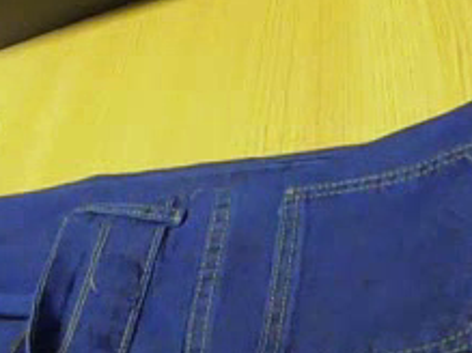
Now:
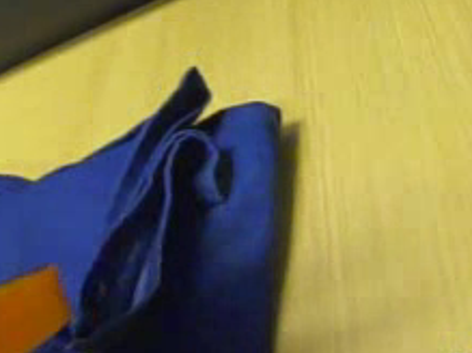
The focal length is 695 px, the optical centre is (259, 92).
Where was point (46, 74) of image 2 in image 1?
[237, 0]
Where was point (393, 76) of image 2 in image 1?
out of view
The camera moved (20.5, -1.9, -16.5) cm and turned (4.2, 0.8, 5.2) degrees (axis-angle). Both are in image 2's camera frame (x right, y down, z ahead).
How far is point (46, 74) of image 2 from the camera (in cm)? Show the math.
Match in image 1: (237, 0)
Lens distortion: too large to triangulate
Depth by eye ≈ 74.9 cm
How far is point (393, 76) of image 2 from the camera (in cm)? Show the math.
Match in image 1: out of view, so can't triangulate
Depth by eye ≈ 46.7 cm
